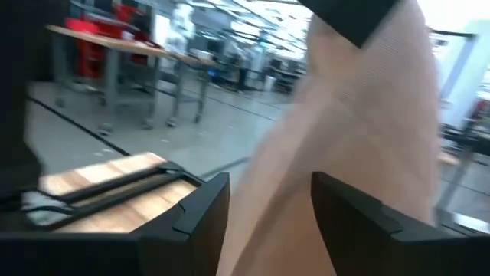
Gripper-to-hanging napkin at (x=360, y=131) alignment offset, please. In centimetres, please. Digits only. Use signs: + is right and up.
(3.5, 2.4)
